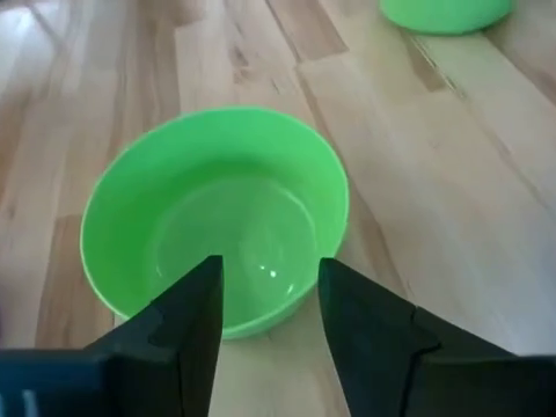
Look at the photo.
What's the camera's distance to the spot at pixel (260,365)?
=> roughly 155 mm
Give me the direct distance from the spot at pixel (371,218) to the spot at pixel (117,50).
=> roughly 255 mm
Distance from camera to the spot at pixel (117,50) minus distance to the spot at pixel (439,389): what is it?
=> roughly 249 mm
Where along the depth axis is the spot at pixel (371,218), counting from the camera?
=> roughly 189 mm
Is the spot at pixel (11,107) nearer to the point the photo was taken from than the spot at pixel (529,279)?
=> no
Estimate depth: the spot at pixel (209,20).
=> roughly 313 mm
